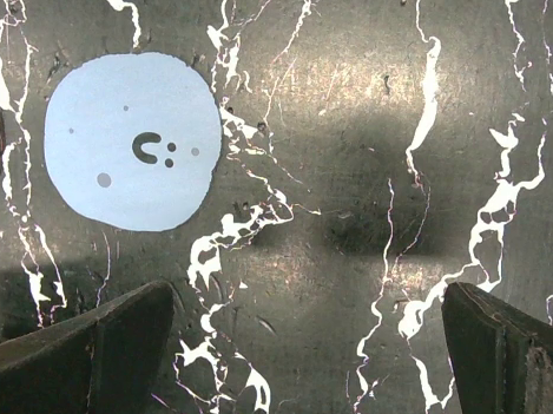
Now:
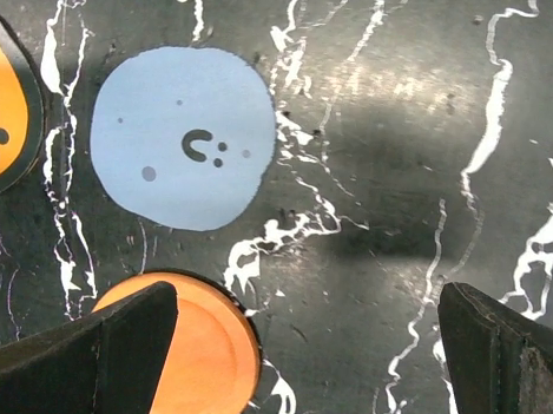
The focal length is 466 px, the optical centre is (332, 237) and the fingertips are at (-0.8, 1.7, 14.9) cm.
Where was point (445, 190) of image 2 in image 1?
[391, 169]
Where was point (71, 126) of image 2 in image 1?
[25, 141]
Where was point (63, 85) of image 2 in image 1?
[13, 102]
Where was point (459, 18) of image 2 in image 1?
[385, 0]
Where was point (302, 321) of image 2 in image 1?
[267, 311]
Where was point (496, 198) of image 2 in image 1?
[442, 173]
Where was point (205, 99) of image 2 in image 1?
[150, 102]
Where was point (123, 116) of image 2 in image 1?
[73, 126]
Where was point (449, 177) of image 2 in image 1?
[394, 156]
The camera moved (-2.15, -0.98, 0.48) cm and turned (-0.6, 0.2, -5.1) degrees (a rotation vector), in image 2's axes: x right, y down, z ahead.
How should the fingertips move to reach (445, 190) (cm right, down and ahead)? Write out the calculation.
Same point in image 1: (391, 169)
Lens distortion: small
Without the rotation = (391, 169) rotated by (0.6, -0.2, 5.1) degrees = (395, 169)
Shift in x = 395 - 445 = -50 px
Pixels from centre = 395 - 332 = 63 px
Depth = (focal length * move right - pixels from centre * move ahead) / shift = (466 * (-2.15) - 63 * 0.48) / (-50) = (-1001.9 - 30.24) / (-50) = -1032.14 / (-50) = 20.6 cm
Right of the camera = (x - centre x) * depth / focal length = (445 - 332) * 20.6 / 466 = 5.0 cm
Down from the camera = (y - centre y) * depth / focal length = (190 - 237) * 20.6 / 466 = -2.1 cm
From the fingertips = (right, down, depth) - fingertips = (5.0, -2.1, 20.6) - (-0.8, 1.7, 14.9) = (5.8, -3.8, 5.7) cm
Between the fingers? no
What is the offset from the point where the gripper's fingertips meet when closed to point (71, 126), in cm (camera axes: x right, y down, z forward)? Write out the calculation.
Same point in image 1: (25, 141)
Lens distortion: small
Without the rotation = (25, 141) rotated by (0.6, -0.2, 5.1) degrees = (32, 109)
Shift in x = 32 - 71 = -39 px
Pixels from centre = 32 - 332 = -300 px
Depth = (focal length * move right - pixels from centre * move ahead) / shift = (466 * (-2.15) - (-300) * 0.48) / (-39) = (-1001.9 - (-144)) / (-39) = -857.9 / (-39) = 22.0 cm
Right of the camera ~ -12.5 cm
Down from the camera ~ -5.3 cm
From the fingertips = (right, down, depth) - fingertips = (-12.5, -5.3, 22.0) - (-0.8, 1.7, 14.9) = (-11.7, -7.0, 7.1) cm
Between the fingers? no
